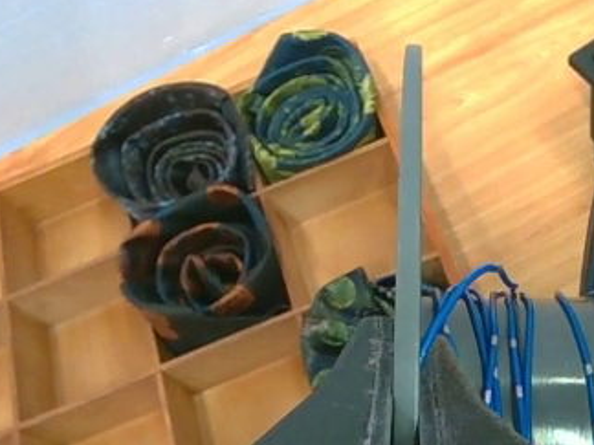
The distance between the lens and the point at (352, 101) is 49.5 centimetres.
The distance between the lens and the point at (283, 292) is 44.8 centimetres.
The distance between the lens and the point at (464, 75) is 54.0 centimetres.
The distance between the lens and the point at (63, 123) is 63.1 centimetres.
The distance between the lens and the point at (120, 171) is 51.3 centimetres.
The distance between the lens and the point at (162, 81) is 61.9 centimetres.
